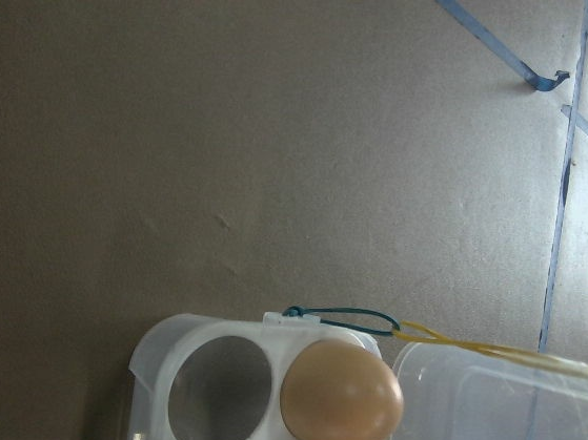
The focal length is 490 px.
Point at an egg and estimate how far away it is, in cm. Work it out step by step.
Position in the image: (341, 396)
Endpoints: (281, 389), (402, 395)
Apparent size = √((402 − 281)² + (395 − 389)²) = 121 px
Real size ≈ 4.7 cm
Depth = focal length × real size / apparent size = 490 × 4.7 / 121 = 19.0 cm
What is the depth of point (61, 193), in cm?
16.6
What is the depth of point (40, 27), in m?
0.16
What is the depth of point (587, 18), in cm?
40.8
